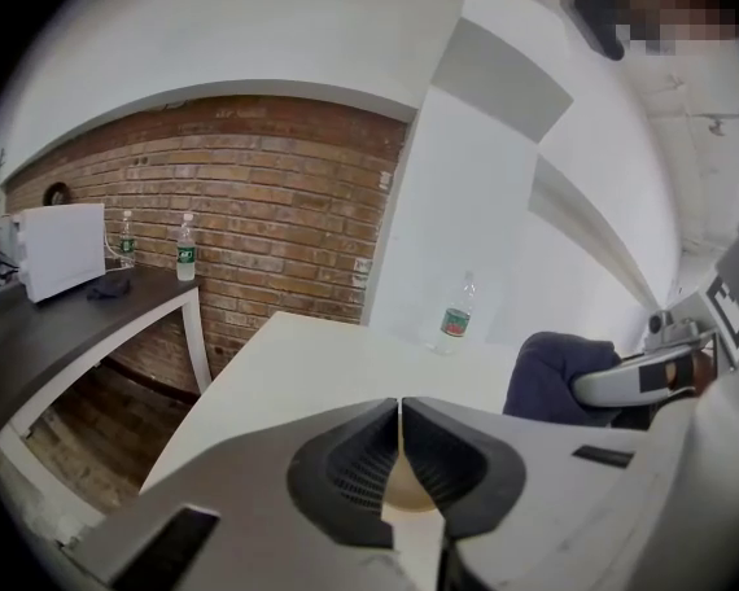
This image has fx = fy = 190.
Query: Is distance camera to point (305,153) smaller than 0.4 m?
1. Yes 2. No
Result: 2
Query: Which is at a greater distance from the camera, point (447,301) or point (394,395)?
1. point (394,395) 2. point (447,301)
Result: 2
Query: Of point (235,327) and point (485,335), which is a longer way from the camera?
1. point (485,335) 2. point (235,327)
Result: 2
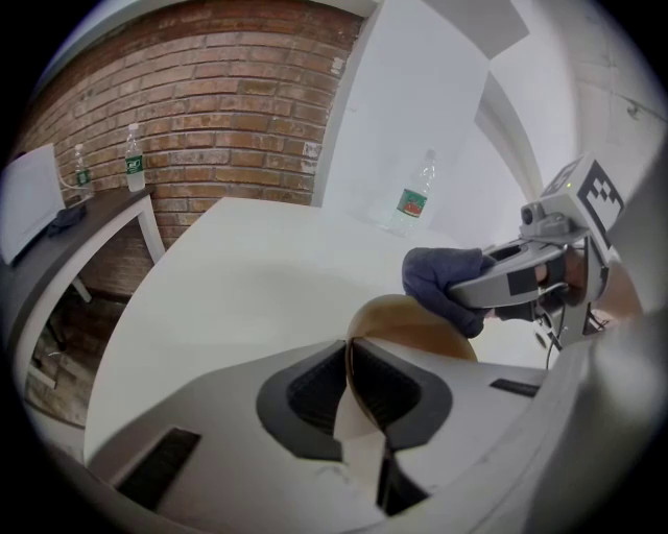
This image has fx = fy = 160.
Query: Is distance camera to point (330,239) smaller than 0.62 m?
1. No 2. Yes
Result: 2
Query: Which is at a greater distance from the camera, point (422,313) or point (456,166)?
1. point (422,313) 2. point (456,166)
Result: 2
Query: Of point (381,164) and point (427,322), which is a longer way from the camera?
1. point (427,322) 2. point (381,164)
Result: 2
